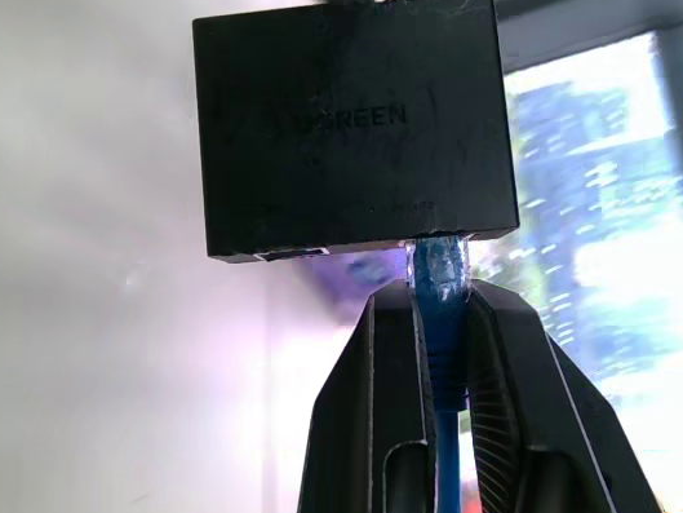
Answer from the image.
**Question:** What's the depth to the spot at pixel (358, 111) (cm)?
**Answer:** Looks like 8.9 centimetres.

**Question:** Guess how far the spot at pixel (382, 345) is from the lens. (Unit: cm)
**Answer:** Roughly 7.6 centimetres.

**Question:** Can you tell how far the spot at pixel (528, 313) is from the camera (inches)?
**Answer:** The camera is 3.2 inches from the spot at pixel (528, 313).

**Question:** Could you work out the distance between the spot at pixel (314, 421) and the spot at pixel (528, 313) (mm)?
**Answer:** About 38 millimetres, straight-line.

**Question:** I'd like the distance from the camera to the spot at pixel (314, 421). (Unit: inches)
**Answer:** About 2.6 inches.

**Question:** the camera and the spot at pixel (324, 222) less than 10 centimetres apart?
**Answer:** yes

